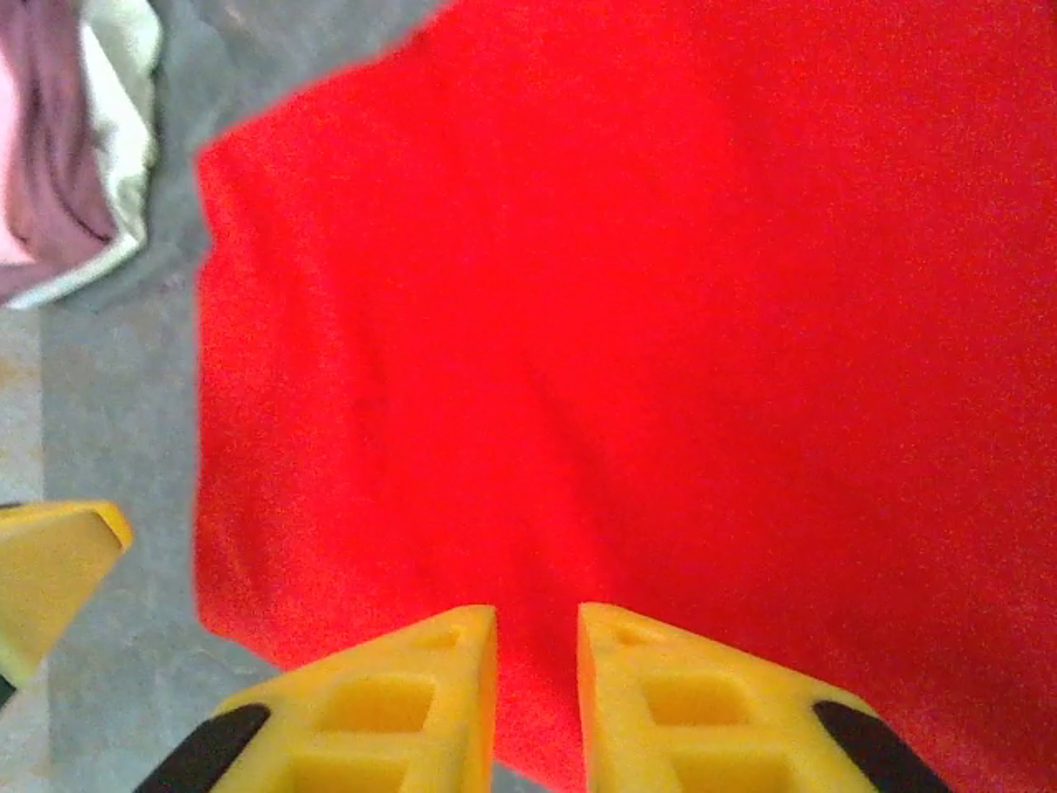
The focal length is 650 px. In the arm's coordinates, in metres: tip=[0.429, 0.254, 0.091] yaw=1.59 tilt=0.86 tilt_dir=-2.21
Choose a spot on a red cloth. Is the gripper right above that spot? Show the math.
Red cloth: at (661, 331)
Spot straight below the gripper: (736, 558)
Offset right in the image ≈ -0.018 m
Offset up in the image ≈ 0.050 m
Image right, in the arm's axes = (cos(yaw), sin(yaw)) = (cos(1.59), sin(1.59)) = (-0.019, 1.000)
Image up, in the arm's axes = (-sin(yaw), cos(yaw)) = (-1.000, -0.019)
Move = offset right * image right + offset up * image up = -0.018 * (-0.019, 1.000) + 0.050 * (-1.000, -0.019) = (-0.050, -0.019) m
Target = tip + move = (0.429, 0.254) + (-0.050, -0.019) = (0.379, 0.235) m
Length of the move = sqrt((-0.050)^2 + (-0.019)^2) = 0.053 m
Lined up (within 0.02 m)? 0.053 >= 0.02, so no
